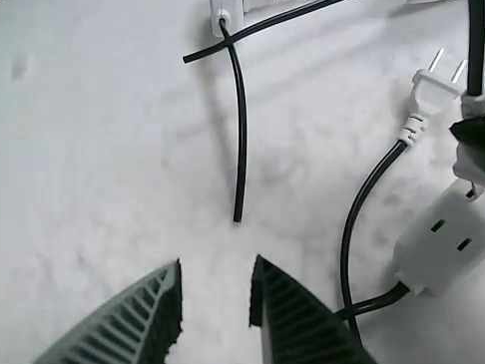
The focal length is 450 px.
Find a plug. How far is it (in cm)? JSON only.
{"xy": [435, 92], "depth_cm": 21.5}
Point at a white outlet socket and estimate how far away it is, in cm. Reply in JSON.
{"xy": [471, 222], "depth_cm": 17.2}
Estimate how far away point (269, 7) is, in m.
0.26
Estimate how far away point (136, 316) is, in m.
0.10
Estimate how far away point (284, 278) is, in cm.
12.8
